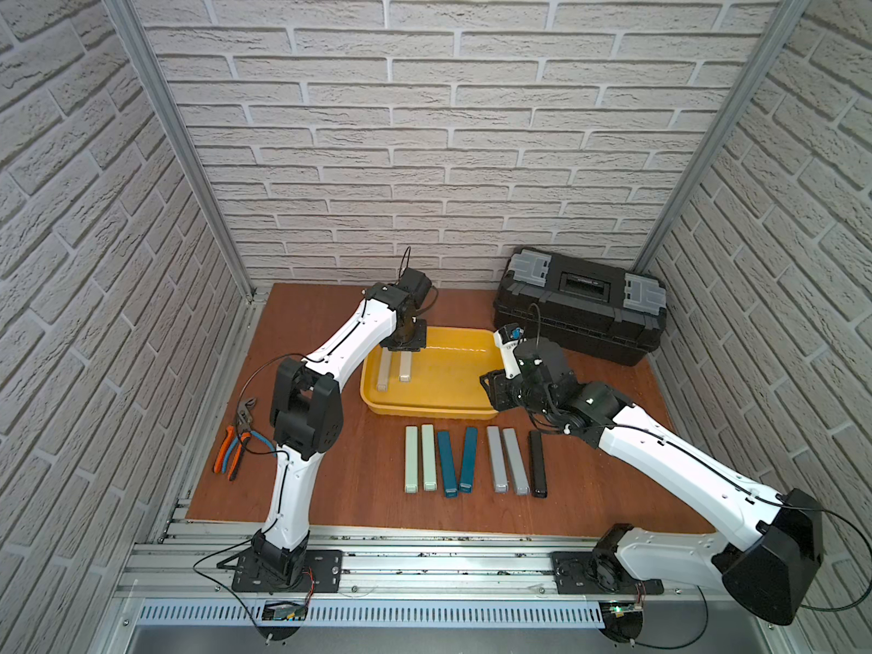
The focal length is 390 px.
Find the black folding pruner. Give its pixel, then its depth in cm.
(536, 438), 90.1 cm
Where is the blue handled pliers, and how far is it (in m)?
(243, 416), 0.946 m
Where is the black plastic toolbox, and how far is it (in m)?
(582, 306), 0.976 m
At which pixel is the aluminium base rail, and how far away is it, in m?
(194, 574), 0.675 m
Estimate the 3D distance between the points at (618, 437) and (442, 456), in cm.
45.2
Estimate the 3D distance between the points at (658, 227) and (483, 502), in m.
0.849
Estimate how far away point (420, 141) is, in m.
0.913
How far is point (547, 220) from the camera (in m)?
1.079
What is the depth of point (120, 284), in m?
0.722
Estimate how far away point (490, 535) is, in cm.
82.0
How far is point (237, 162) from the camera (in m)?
0.953
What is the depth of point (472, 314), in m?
1.174
